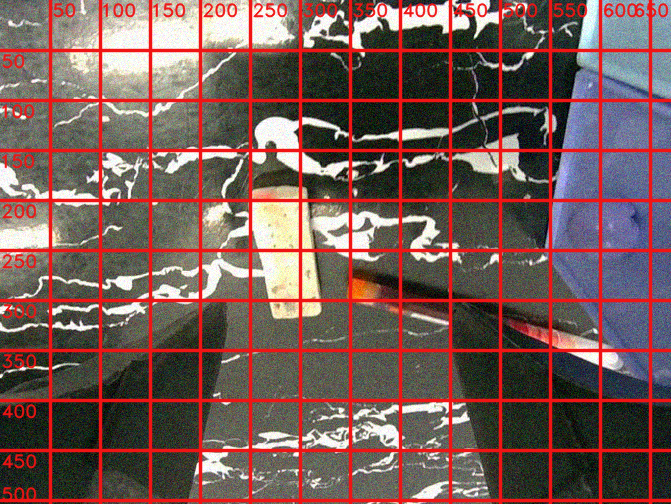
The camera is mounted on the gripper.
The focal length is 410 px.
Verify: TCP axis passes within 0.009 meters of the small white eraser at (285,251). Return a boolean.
False
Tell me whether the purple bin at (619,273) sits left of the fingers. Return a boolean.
False
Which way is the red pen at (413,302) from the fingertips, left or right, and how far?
Roughly 0.03 meters to the right.
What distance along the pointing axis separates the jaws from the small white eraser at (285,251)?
About 0.02 meters, forward only.
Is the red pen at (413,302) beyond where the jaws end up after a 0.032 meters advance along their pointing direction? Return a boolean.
False
